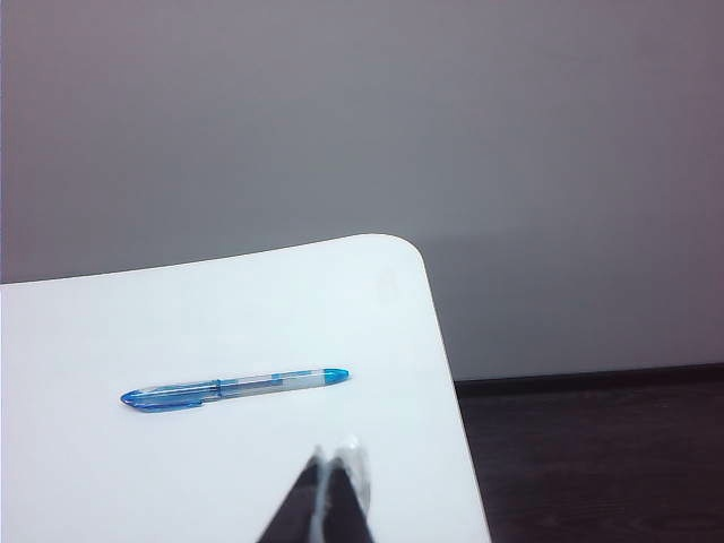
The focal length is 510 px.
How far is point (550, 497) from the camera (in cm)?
99.6
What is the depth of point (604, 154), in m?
0.78
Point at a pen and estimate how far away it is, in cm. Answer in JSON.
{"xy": [187, 395], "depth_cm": 35.4}
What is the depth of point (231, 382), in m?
0.36
